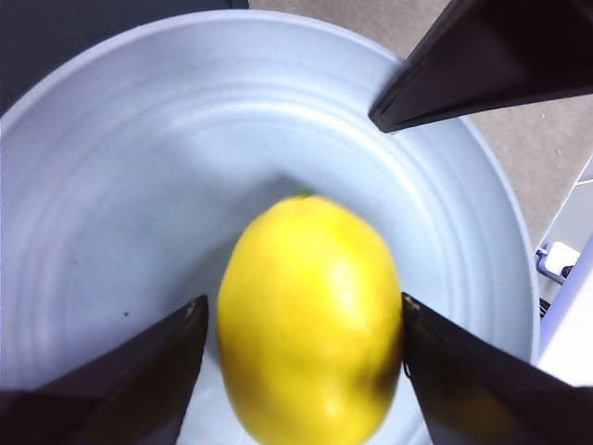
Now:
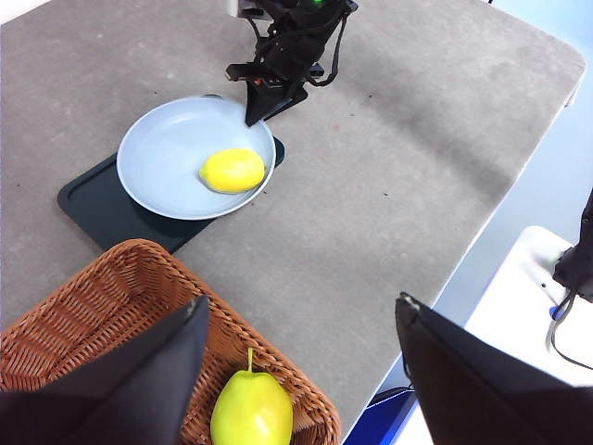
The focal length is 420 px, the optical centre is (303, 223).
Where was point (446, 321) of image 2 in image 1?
on the gripper
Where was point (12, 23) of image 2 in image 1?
out of view
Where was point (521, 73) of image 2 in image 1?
out of view
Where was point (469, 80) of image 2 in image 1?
out of view
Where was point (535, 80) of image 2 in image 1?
out of view
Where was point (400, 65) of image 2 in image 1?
out of view
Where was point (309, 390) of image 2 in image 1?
out of view
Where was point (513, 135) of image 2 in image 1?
out of view
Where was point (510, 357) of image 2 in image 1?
on the gripper
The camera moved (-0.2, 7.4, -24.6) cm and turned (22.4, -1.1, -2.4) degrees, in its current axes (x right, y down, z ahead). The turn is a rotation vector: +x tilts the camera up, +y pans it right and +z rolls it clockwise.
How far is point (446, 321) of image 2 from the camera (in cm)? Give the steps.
In image 1: it moves with the camera, so can't triangulate
Depth by eye ≈ 10.8 cm
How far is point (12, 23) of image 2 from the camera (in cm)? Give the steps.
In image 1: out of view, so can't triangulate
Depth by eye ≈ 69.7 cm
